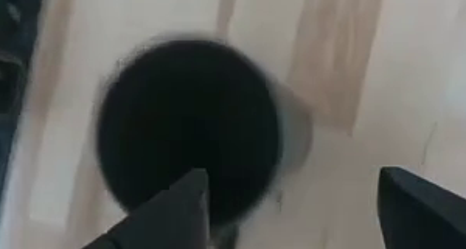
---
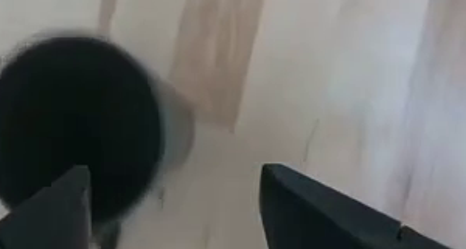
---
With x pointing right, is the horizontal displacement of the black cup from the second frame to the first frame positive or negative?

Positive

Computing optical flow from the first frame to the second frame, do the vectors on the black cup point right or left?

Left

